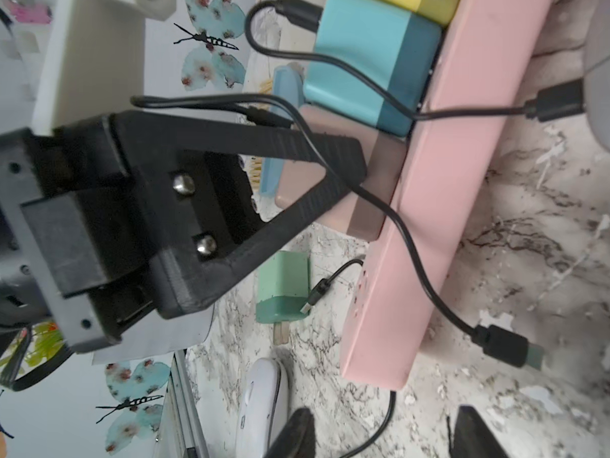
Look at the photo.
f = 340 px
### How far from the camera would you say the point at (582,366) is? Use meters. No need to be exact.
0.09 m

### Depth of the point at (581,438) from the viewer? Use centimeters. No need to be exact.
9 cm

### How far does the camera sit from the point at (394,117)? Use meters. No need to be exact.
0.12 m

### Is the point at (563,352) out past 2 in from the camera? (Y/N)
Y

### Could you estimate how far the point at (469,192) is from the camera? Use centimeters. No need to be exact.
11 cm

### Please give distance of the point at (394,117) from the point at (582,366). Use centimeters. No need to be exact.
10 cm

